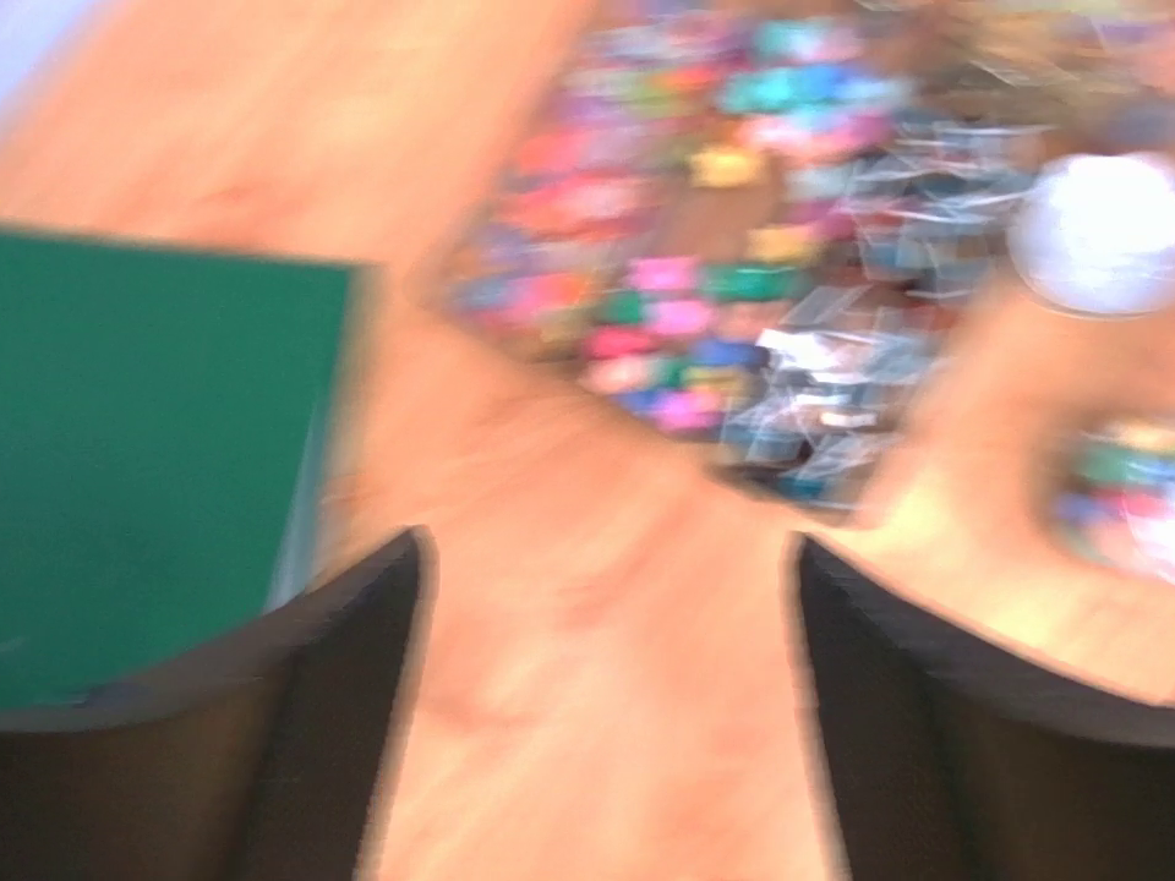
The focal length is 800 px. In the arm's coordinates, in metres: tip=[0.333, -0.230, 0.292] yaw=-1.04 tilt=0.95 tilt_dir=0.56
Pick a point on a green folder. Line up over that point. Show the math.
Green folder: pixel (74, 387)
Spot straight below the gripper: (627, 521)
Offset right in the picture ≈ -0.292 m
Offset up in the picture ≈ 0.066 m
Picture right, in the arm's axes = (cos(yaw), sin(yaw)) = (cos(-1.04), sin(-1.04)) = (0.506, -0.862)
Picture up, in the arm's axes = (-sin(yaw), cos(yaw)) = (0.862, 0.506)
Move = offset right × picture right + offset up × picture up = -0.292 × (0.506, -0.862) + 0.066 × (0.862, 0.506) = (-0.091, 0.285) m
New position = tip + move = (0.333, -0.230) + (-0.091, 0.285) = (0.242, 0.055) m
Distance to move = √((-0.091)² + 0.285²) = 0.299 m
Already lined up (within 0.02 m)? 0.299 ≥ 0.02, so no
